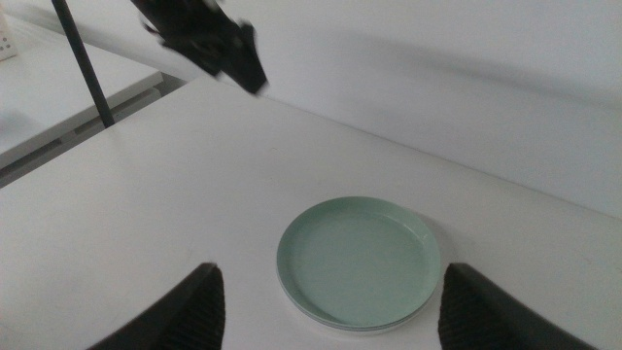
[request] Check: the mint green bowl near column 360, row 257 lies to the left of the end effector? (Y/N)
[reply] N
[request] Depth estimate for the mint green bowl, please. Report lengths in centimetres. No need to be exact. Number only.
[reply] 52
